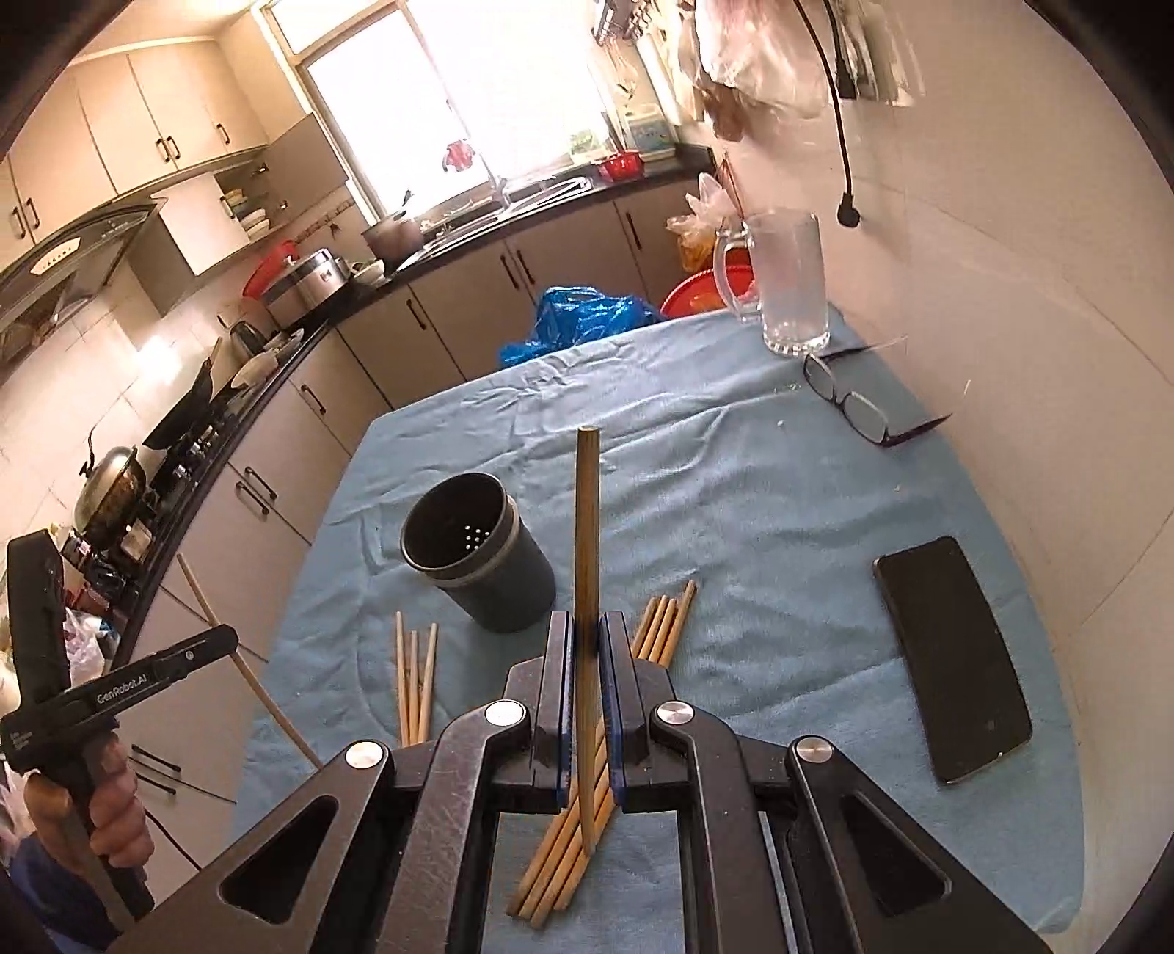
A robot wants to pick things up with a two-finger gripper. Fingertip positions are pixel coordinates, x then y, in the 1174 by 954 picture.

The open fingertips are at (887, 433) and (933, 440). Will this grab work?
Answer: No

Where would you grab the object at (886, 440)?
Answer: [[851, 425], [929, 435]]

